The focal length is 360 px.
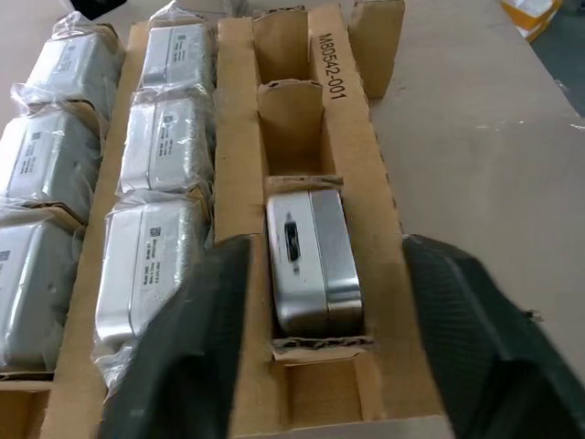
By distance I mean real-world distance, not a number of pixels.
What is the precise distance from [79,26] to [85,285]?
117 mm

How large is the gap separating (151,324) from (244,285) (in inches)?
1.05

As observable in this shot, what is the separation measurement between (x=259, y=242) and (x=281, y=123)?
0.06m

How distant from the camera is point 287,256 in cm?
9.9

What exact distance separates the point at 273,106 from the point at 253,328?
8.5cm

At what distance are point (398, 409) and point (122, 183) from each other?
10.2 cm

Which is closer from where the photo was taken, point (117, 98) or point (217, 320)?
point (217, 320)

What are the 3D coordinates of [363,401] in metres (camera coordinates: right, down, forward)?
(0.021, 0.052, 0.105)

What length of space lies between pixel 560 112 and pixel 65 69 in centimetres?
22.7

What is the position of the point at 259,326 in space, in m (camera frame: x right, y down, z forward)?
(-0.009, 0.029, 0.100)

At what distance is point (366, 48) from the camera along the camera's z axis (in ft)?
0.55

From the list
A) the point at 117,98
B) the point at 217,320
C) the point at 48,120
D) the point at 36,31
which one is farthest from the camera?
the point at 36,31

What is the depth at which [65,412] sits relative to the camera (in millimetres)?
94

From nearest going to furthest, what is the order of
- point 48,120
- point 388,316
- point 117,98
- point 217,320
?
1. point 217,320
2. point 388,316
3. point 48,120
4. point 117,98

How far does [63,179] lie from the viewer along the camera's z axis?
0.394ft

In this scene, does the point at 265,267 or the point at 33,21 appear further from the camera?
the point at 33,21

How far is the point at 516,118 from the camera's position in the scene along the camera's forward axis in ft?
0.58

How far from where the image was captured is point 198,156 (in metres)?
0.12

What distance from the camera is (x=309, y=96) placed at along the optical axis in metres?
0.14

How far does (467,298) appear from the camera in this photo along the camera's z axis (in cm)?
7.2

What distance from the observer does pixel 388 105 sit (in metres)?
0.18

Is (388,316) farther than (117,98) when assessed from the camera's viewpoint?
No

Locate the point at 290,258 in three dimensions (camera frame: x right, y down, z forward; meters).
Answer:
(-0.001, 0.010, 0.098)
